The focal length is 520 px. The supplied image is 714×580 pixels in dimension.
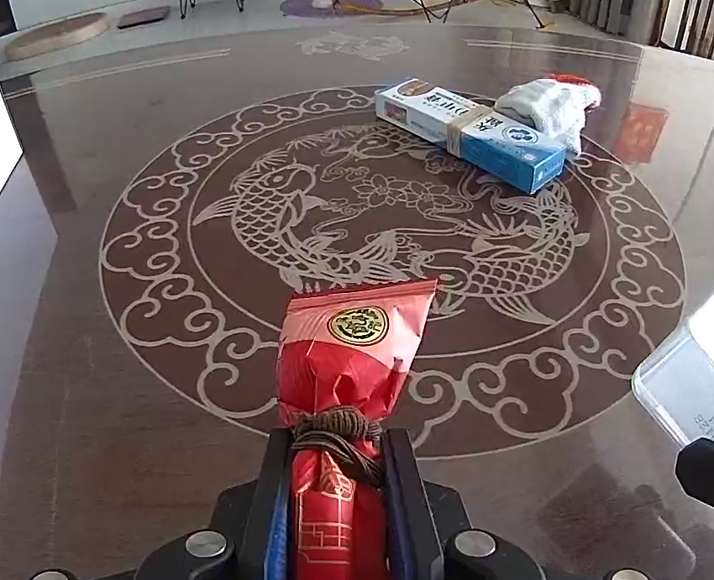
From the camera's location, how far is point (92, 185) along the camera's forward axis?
32.9 cm

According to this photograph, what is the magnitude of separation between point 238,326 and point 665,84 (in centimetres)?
55.8

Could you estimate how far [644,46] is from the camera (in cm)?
59.1

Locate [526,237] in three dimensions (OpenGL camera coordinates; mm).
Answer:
(99, 31, -291)

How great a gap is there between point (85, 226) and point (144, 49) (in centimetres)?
34.9

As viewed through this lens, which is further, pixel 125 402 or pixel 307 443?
pixel 125 402

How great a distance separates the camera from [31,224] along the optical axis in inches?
11.91

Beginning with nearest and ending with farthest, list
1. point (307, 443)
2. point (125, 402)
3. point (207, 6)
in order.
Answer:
point (307, 443) → point (125, 402) → point (207, 6)

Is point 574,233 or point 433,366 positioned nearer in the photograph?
point 433,366

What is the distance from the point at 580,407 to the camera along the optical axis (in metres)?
0.21

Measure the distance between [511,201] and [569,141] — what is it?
0.07 meters

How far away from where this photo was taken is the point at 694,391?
127 mm

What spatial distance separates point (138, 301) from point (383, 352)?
0.18m

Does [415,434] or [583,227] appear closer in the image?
[415,434]

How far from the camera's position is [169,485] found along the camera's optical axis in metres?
0.19

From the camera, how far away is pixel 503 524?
17.7 cm

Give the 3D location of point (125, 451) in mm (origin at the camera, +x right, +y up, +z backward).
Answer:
(-97, -67, -195)

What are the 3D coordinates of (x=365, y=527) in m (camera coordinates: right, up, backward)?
(0.002, -0.049, -0.099)

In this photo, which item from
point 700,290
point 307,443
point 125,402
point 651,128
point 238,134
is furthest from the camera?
point 651,128

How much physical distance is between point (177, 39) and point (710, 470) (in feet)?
7.96

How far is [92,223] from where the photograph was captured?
0.984 ft

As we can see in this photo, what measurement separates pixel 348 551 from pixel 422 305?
0.06 m

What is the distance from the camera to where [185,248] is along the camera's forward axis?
282 millimetres
